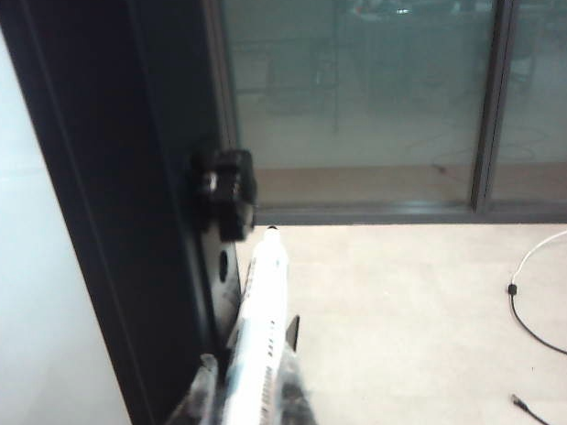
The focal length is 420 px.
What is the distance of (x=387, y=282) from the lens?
4.901 feet

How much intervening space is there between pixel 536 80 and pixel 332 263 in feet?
3.308

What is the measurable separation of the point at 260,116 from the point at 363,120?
0.420 m

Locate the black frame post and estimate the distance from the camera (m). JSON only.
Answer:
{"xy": [125, 194], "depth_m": 0.084}

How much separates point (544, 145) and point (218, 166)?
187.0 centimetres

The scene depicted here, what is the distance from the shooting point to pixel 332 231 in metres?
1.845

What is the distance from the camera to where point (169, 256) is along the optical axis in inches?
3.56

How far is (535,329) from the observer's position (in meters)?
1.244

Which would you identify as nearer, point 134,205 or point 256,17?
point 134,205

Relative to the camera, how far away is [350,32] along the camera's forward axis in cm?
153.9

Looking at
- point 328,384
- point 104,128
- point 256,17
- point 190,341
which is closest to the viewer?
point 104,128

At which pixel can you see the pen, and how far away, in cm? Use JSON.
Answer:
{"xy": [260, 332], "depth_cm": 11.3}

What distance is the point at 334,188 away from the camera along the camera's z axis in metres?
1.841

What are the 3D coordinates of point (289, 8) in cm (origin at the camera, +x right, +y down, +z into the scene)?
(2.3, -74.3, 152.4)

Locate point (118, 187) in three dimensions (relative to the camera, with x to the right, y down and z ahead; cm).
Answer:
(-3.3, -0.5, 8.4)

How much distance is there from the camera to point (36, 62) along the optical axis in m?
0.075

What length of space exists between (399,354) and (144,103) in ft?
4.095

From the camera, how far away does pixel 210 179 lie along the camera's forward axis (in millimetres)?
94

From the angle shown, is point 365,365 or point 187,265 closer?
point 187,265
